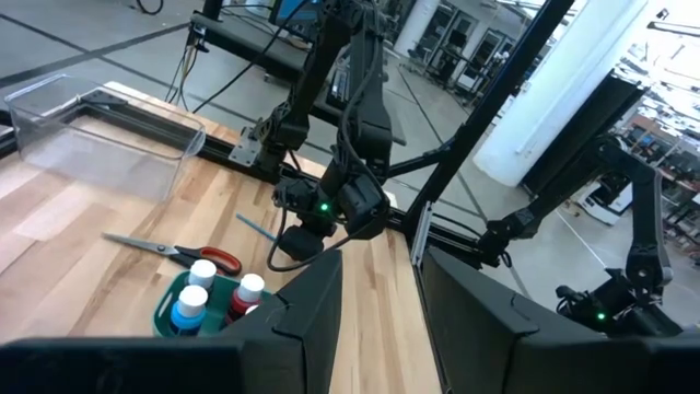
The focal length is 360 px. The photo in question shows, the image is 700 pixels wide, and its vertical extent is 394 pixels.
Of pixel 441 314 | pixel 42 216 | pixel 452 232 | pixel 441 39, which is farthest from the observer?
pixel 441 39

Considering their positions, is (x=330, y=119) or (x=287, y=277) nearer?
(x=287, y=277)

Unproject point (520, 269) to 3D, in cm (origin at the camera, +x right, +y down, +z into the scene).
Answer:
(140.9, 58.5, 297.5)

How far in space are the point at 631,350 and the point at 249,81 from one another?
3.960m

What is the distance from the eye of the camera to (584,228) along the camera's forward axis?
4831mm

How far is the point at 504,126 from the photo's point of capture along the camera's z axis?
4212mm

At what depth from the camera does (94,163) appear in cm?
54.6

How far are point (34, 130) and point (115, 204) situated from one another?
14.7 centimetres

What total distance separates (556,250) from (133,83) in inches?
164.71

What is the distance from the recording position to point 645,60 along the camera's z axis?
414.6 centimetres

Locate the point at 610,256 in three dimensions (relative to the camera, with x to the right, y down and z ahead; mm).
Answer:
(3180, 693, 4325)

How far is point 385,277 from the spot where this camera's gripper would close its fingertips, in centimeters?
60.9

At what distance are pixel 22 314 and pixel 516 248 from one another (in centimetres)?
347.9

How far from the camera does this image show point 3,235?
0.433 metres

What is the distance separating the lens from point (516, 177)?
4.346m

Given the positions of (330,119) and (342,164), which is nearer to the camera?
(342,164)

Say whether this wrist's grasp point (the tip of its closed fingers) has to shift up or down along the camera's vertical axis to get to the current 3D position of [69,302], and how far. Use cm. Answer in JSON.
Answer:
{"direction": "down", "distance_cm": 9.9}

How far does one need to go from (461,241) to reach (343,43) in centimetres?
57.5

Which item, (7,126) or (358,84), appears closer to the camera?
(358,84)

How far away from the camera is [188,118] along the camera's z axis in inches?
32.63

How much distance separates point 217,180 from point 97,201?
0.215m

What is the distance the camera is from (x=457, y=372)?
0.271 ft

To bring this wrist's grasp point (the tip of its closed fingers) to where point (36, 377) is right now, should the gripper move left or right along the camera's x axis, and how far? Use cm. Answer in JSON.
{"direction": "left", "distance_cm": 4.2}

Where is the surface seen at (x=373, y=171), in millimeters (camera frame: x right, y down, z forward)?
(29, -41, 505)

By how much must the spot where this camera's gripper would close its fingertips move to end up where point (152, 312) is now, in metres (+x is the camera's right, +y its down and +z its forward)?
(-0.261, 0.121, 0.330)

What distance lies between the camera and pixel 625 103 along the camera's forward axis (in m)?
3.685

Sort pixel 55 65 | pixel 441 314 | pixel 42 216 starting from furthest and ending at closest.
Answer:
pixel 55 65
pixel 42 216
pixel 441 314
